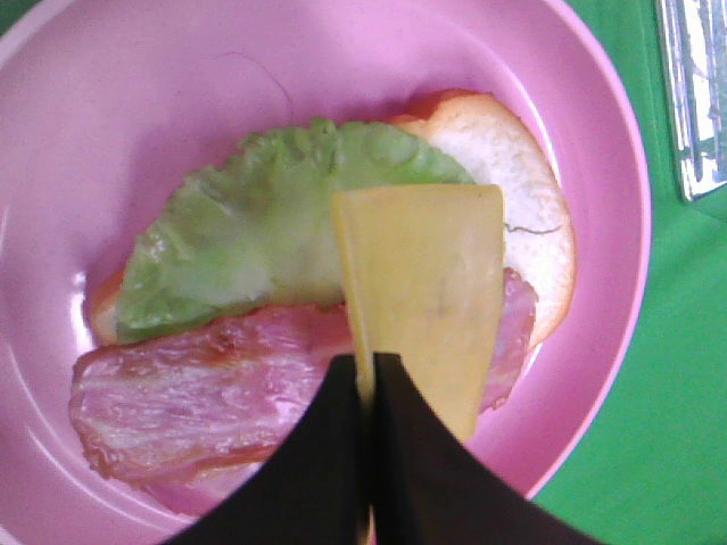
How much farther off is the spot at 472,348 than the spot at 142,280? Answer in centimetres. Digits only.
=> 2.3
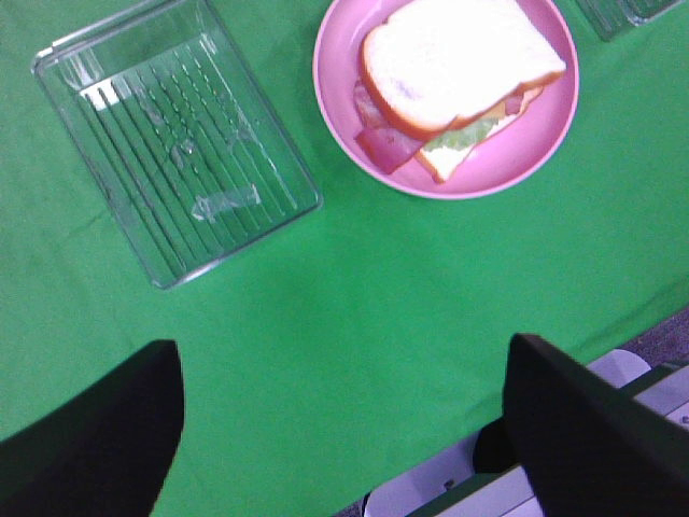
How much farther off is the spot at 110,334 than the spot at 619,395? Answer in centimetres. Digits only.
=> 31.2
